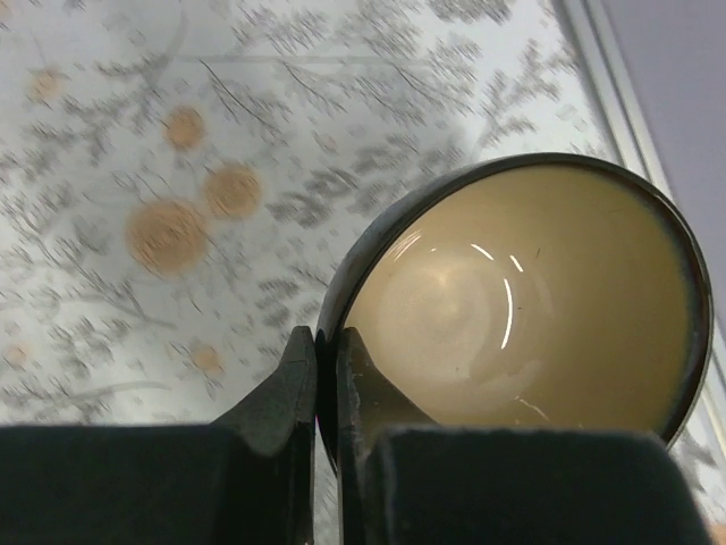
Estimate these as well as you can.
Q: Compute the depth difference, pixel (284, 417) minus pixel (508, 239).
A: -0.075 m.
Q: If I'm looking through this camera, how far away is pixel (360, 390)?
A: I'd say 0.095 m.
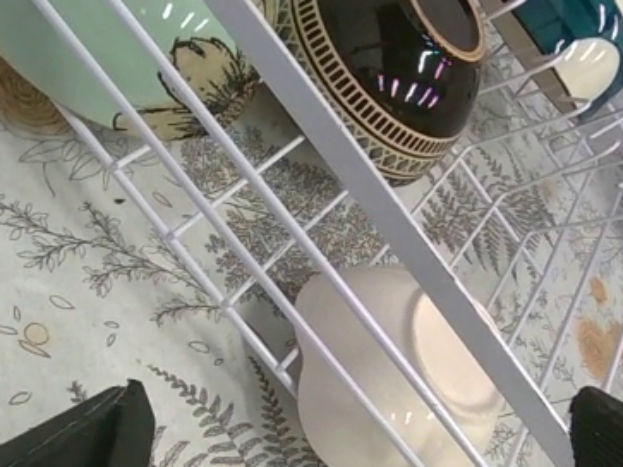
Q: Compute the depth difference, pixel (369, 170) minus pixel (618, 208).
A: -0.410 m.
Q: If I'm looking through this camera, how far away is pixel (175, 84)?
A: I'd say 0.208 m.
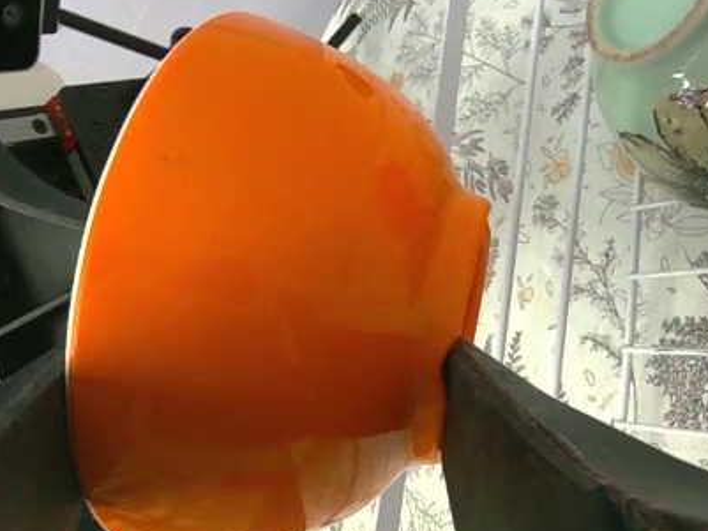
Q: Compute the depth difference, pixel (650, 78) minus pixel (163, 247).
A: 0.149 m.
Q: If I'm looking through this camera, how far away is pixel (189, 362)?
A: I'd say 0.115 m.
